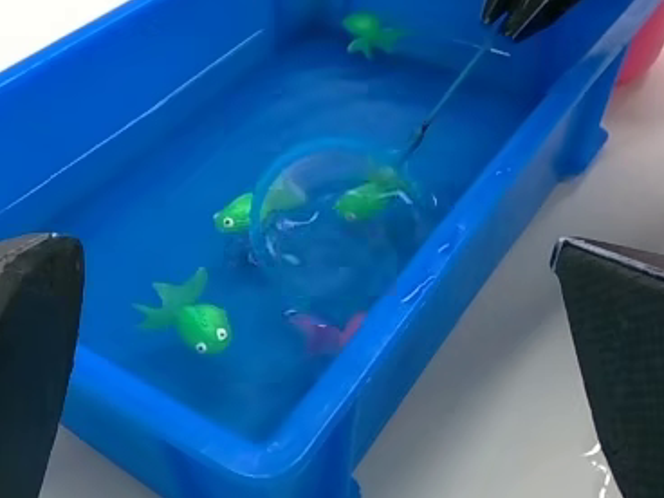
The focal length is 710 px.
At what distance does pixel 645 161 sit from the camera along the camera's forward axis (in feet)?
1.165

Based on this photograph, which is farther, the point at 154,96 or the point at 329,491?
the point at 154,96

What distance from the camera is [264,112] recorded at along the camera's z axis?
36.2 cm

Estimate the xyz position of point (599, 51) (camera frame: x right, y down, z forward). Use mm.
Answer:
(96, -71, 269)

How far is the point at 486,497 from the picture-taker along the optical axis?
0.225 meters

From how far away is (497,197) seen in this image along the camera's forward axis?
219 millimetres

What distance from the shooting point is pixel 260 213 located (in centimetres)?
28.3

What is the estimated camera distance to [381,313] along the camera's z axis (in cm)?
18.7

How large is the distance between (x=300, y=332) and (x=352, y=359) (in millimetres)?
80

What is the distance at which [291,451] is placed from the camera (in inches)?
6.09

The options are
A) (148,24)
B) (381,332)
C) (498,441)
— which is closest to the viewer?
(381,332)

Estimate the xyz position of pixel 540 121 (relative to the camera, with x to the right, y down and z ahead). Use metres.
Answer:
(0.067, -0.041, 0.241)

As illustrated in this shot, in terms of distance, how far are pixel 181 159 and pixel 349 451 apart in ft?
0.602

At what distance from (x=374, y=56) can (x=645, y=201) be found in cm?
15.6

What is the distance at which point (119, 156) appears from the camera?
12.06 inches

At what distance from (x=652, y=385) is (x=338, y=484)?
13.8 centimetres

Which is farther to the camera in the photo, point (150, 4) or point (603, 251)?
point (150, 4)

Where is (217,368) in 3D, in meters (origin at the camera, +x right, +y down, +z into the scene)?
(-0.041, 0.042, 0.246)

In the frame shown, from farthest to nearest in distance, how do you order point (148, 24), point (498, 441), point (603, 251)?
1. point (148, 24)
2. point (498, 441)
3. point (603, 251)

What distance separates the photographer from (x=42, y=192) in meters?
0.281

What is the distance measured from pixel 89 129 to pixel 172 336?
9.9 cm

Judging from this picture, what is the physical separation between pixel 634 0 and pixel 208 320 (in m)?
0.212
